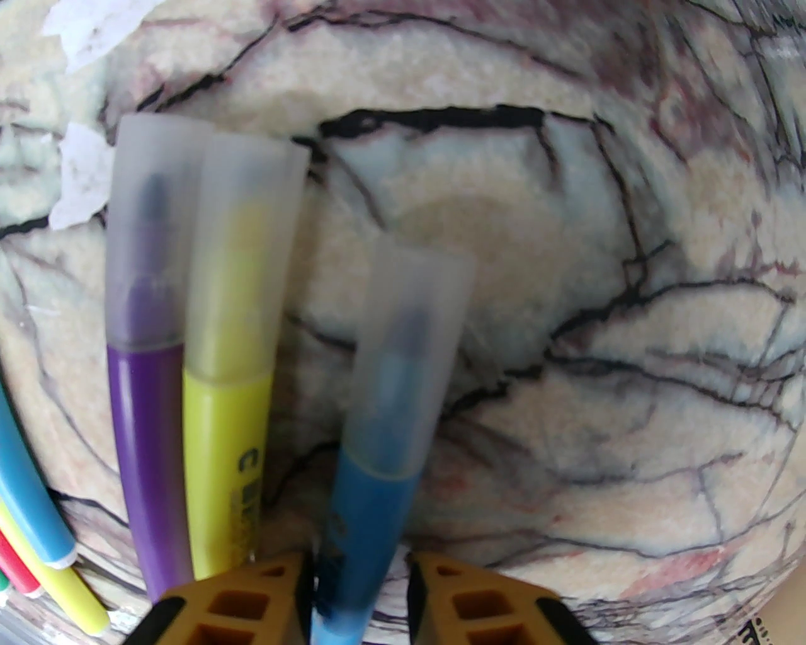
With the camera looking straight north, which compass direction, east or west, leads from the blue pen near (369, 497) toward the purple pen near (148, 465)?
West

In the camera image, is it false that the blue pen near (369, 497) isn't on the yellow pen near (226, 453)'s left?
No

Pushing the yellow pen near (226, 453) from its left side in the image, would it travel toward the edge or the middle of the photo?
The middle

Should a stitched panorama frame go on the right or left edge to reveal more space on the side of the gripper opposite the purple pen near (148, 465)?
Right

